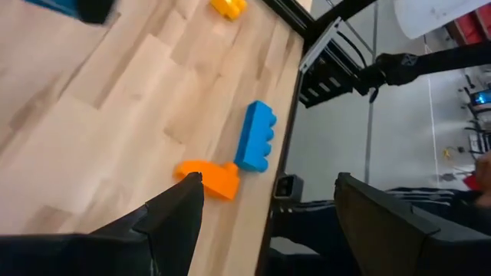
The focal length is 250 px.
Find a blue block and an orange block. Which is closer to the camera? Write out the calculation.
Blue block: pixel (259, 121), depth ≈ 45.9 cm
Orange block: pixel (220, 175), depth ≈ 38.0 cm
Depths: 38.0 < 45.9
Answer: orange block
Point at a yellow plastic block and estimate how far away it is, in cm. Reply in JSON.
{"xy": [229, 12], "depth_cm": 49.6}
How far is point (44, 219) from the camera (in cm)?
27.1
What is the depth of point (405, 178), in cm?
293.1
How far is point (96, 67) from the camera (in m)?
0.338
